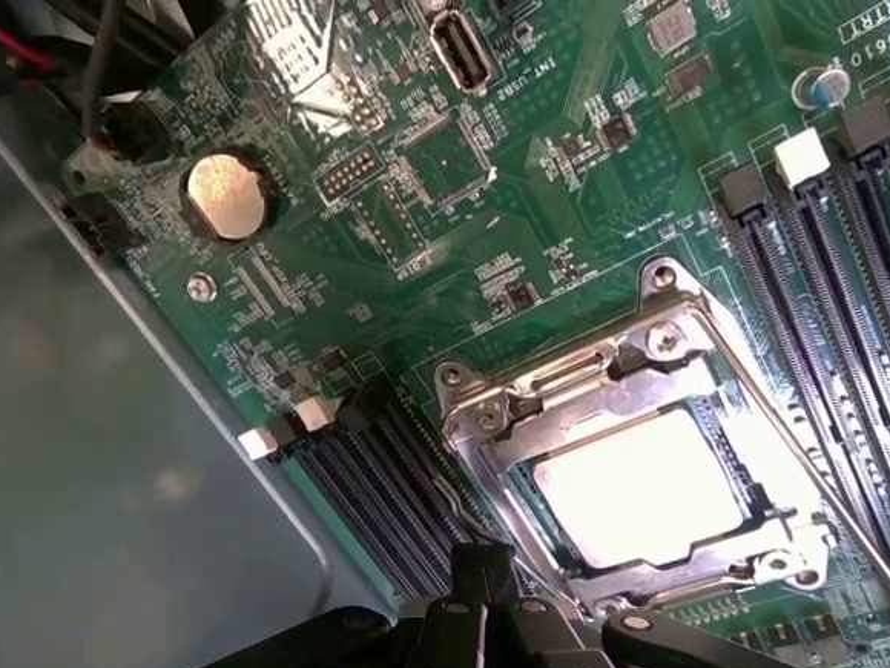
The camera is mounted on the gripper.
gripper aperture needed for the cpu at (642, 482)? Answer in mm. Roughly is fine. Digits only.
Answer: 43
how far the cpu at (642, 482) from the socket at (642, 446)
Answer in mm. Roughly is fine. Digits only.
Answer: 11
